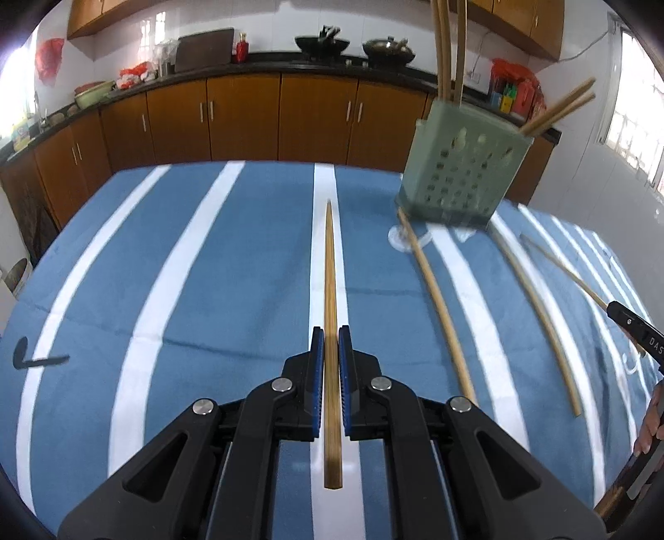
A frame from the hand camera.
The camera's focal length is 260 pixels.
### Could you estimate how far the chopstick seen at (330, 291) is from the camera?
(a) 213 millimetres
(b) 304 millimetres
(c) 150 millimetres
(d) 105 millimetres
c

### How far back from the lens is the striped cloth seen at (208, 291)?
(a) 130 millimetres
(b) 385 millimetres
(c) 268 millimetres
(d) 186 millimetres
d

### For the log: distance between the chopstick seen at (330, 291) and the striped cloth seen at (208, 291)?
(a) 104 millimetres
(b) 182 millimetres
a

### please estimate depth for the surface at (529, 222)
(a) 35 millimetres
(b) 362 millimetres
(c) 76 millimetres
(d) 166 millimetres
b

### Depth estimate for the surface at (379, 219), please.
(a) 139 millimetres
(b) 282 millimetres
b

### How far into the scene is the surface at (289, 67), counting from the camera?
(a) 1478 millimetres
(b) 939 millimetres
b

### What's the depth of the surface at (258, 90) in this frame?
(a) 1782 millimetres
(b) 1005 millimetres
b

